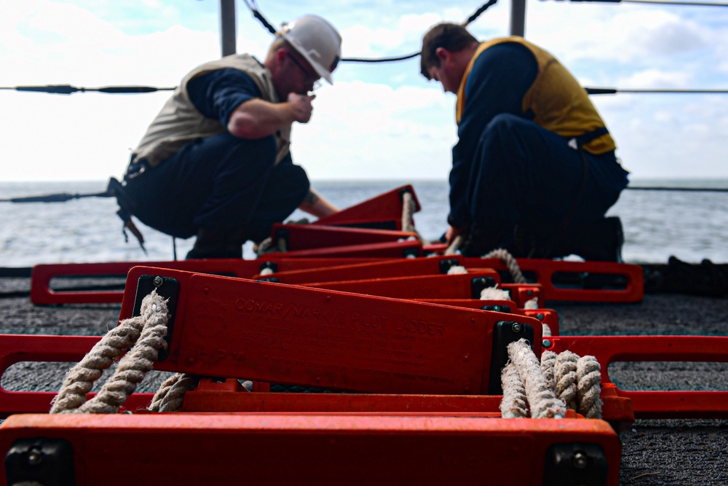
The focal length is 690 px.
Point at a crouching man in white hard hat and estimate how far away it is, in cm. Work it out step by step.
Position in the image: (234, 144)
Opposite edges: (168, 234), (323, 20)
Size in the image = sqrt((323 - 168)^2 + (234 - 20)^2) = 264 px
Physical size: about 81.1 cm
Depth = focal length * physical size / size in the image = 690 * 81.1 / 264 = 212.0 cm
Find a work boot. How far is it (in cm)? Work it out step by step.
Position in the image: (575, 241)
Opposite edges: (515, 245), (623, 238)
Size in the image = sqrt((623 - 515)^2 + (245 - 238)^2) = 108 px
Physical size: about 34.3 cm
Depth = focal length * physical size / size in the image = 690 * 34.3 / 108 = 219.1 cm
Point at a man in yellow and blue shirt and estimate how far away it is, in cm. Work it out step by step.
Position in the image: (523, 150)
Opposite edges: (451, 23), (584, 257)
Size in the image = sqrt((584 - 451)^2 + (257 - 23)^2) = 269 px
Physical size: about 80.5 cm
Depth = focal length * physical size / size in the image = 690 * 80.5 / 269 = 206.5 cm
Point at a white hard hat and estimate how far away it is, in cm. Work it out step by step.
Position in the image: (314, 43)
Opposite edges: (293, 20), (335, 68)
Size in the image = sqrt((335 - 293)^2 + (68 - 20)^2) = 64 px
Physical size: about 21.5 cm
Depth = focal length * physical size / size in the image = 690 * 21.5 / 64 = 231.8 cm
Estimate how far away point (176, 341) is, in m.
1.033
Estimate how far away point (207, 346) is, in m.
1.037
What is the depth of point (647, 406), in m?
1.212
